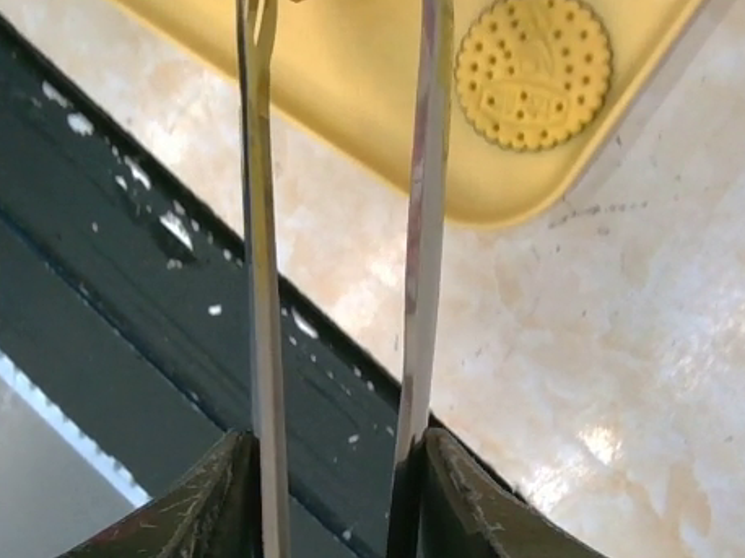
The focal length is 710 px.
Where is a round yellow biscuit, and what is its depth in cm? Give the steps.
Pixel: (534, 62)
Endpoints: (456, 69), (610, 69)
Size in pixels = 610 - 456 = 154 px
Real size ≈ 4.9 cm
Depth = focal length · real size / size in pixels = 710 · 4.9 / 154 = 22.6 cm
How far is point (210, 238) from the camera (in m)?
0.286
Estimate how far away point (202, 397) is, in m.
0.303
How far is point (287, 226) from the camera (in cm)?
27.5
